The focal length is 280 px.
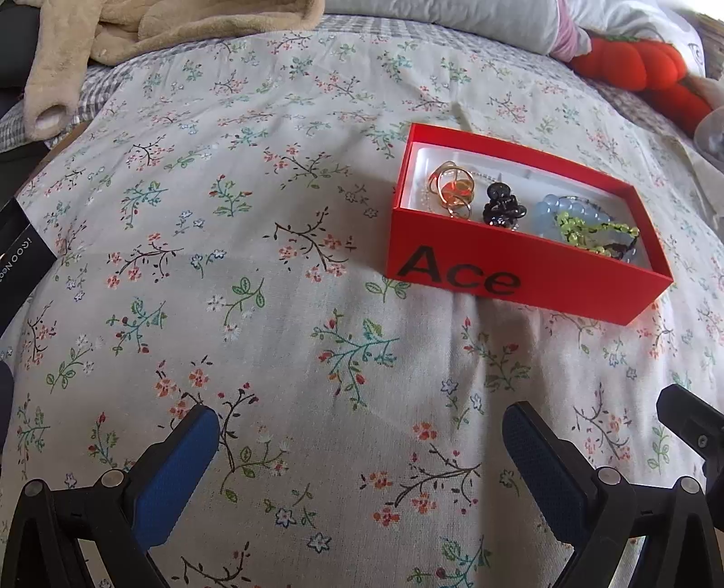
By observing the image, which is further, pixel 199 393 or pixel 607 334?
pixel 607 334

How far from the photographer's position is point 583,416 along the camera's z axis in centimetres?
15.1

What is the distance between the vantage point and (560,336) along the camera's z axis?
0.178 m

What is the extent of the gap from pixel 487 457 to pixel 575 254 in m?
0.114

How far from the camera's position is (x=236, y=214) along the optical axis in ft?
0.723

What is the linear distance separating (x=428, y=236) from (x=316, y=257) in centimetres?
7.1

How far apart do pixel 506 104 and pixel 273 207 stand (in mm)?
355

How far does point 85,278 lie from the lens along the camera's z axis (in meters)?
0.183

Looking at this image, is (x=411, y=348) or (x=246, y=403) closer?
(x=246, y=403)

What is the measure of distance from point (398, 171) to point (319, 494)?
23.7 centimetres

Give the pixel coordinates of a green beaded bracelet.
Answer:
(588, 231)

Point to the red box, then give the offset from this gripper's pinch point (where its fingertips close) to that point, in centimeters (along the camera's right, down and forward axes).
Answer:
(521, 267), offset (8.7, -5.5, 3.8)

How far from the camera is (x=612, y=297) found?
0.166 m

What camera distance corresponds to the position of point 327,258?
0.666 feet

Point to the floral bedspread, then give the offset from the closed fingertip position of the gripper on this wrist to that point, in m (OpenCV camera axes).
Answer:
(272, 317), offset (-0.051, -0.028, 0.052)

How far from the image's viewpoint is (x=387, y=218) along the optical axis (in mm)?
229

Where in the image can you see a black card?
[18,253]

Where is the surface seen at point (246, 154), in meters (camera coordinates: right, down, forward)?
(-0.103, -0.132, 0.259)

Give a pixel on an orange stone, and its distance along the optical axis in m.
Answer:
[450,190], 0.190 m

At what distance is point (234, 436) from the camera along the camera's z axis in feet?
0.480

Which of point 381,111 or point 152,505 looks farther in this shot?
point 381,111

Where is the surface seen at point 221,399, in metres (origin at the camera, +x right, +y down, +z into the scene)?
(-0.073, 0.049, 0.156)
